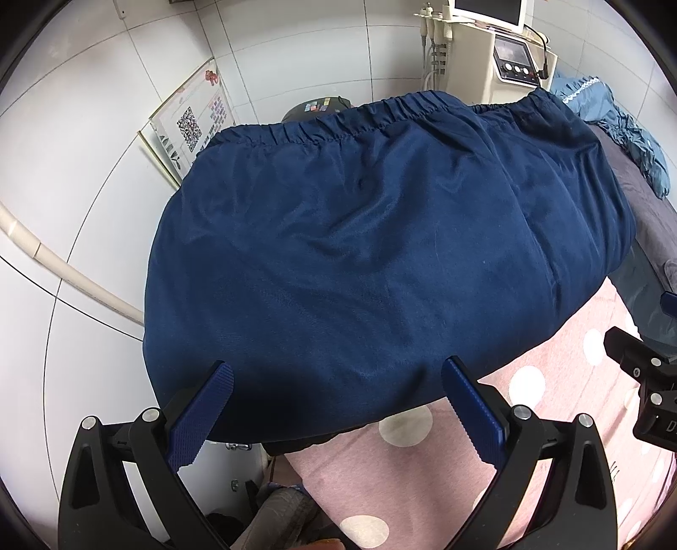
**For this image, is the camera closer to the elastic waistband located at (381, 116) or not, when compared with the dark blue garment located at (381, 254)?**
No.

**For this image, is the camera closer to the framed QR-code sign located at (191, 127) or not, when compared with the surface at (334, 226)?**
No.

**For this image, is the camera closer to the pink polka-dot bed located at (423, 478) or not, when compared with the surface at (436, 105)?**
No.

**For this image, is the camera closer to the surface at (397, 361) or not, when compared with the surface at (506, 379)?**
Yes.

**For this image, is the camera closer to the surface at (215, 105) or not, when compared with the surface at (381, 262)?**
No.

